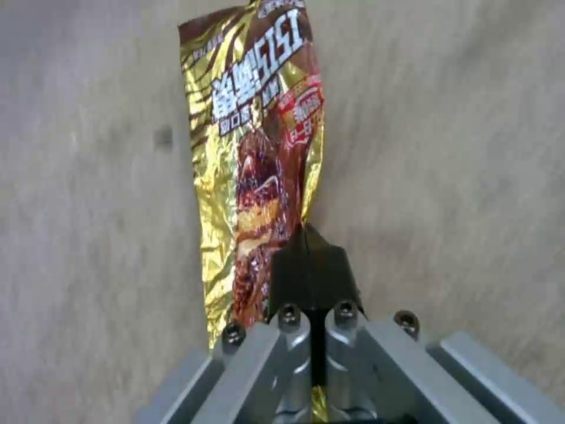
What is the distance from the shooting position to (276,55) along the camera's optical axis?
0.145m

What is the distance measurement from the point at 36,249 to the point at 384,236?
0.658 ft

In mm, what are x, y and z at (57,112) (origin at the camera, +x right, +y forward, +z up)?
(-163, 209, 52)

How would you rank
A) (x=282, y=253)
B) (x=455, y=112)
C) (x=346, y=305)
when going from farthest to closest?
(x=455, y=112) > (x=282, y=253) > (x=346, y=305)

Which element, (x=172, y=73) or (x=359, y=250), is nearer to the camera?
(x=359, y=250)

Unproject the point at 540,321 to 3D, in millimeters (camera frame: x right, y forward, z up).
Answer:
(110, 124, -36)

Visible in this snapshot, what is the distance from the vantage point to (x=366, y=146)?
0.536ft

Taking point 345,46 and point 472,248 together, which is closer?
point 472,248

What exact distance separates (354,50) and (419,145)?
65 mm

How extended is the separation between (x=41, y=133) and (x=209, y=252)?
15.7 centimetres

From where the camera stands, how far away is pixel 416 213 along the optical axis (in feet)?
0.481

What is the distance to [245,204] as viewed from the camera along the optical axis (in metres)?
0.143

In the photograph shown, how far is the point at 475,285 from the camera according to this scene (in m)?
0.132

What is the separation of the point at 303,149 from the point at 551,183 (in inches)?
4.83

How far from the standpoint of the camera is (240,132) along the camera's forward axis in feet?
0.487

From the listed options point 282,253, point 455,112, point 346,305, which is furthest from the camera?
point 455,112

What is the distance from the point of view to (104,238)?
0.169m

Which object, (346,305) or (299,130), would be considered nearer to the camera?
(346,305)

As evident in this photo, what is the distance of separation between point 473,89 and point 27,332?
273mm

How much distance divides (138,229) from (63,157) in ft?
0.250

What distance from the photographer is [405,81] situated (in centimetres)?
17.4

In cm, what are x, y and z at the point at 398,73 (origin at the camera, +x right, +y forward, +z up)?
(7.0, 17.6, 6.2)

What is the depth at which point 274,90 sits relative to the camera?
14.3 centimetres
